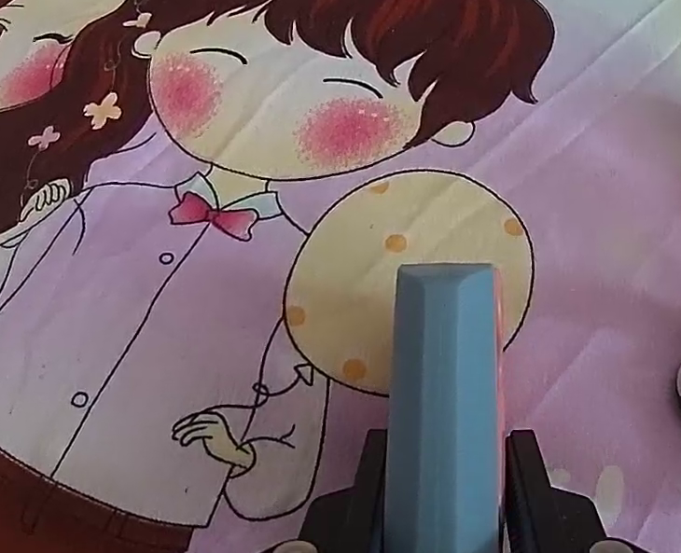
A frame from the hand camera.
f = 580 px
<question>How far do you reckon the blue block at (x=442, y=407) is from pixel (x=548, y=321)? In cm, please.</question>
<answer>Roughly 5.5 centimeters</answer>
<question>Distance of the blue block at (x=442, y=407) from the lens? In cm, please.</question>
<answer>Roughly 9.4 centimeters</answer>
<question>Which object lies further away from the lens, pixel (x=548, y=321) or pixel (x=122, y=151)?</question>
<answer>Pixel (x=122, y=151)</answer>
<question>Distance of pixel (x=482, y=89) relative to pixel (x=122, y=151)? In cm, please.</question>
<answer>Roughly 11.3 centimeters</answer>
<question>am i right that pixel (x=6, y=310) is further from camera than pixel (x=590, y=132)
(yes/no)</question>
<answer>No</answer>
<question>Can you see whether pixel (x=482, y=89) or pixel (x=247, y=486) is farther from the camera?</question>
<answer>Pixel (x=482, y=89)</answer>
